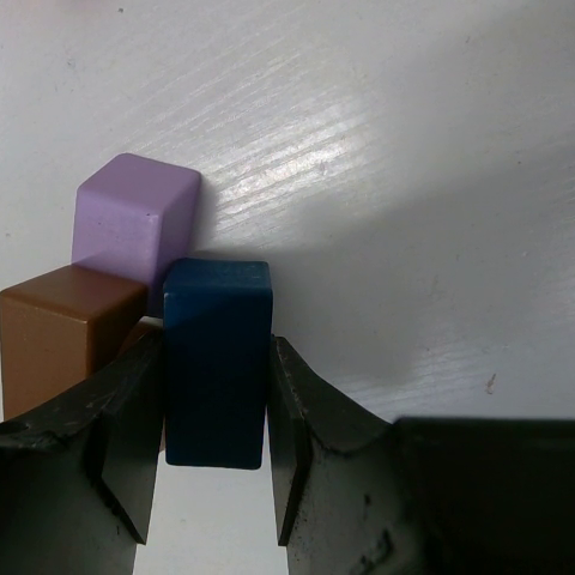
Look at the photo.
Moving forward 1 cm along where it's aimed, does the hand stay short of the purple block near [133, 222]?
Options: No | Yes
Yes
quick check: the purple block near [133, 222] left or right of the tool tip
Options: right | left
left
distance from fingertips to the upright blue block near [217, 324]? [centimeters]
2.3 cm.
How far across, left or right, is the brown block near [61, 342] from the jaws?
Options: 3.8 cm right | 3.8 cm left
3.8 cm left
